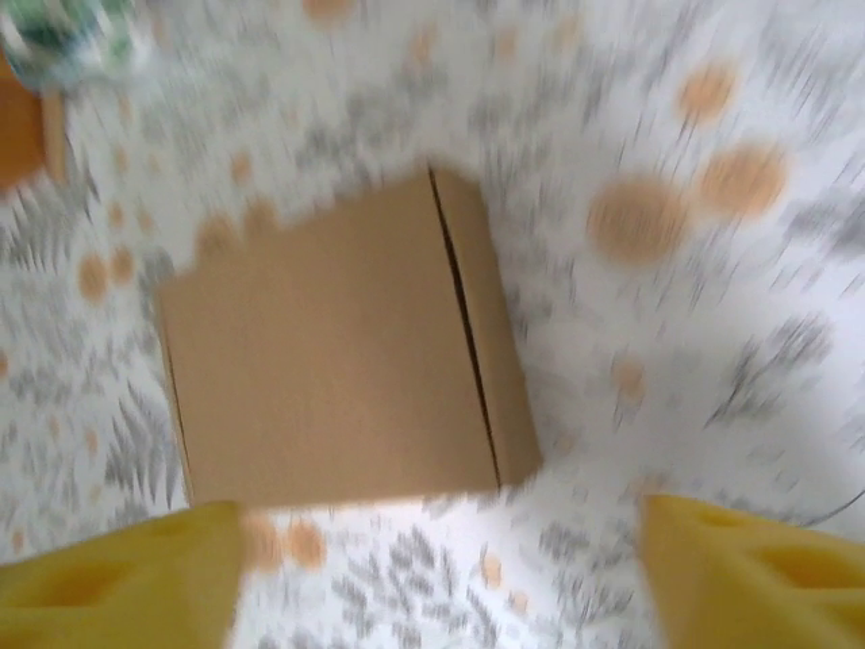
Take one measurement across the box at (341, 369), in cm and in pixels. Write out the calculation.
Actual span ≈ 13.4 cm
Edge pixels: (310, 219), (369, 501)
Apparent span = √((369 − 310)² + (501 − 219)²) = 288 px
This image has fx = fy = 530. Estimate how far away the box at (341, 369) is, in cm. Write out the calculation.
Depth = focal length × actual span / apparent span = 530 × 13.4 / 288 = 24.7 cm
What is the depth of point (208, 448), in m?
0.292
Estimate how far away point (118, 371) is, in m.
0.403
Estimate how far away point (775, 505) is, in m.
0.199
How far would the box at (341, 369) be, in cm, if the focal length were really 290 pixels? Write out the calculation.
Depth = focal length × actual span / apparent span = 290 × 13.4 / 288 = 13.5 cm
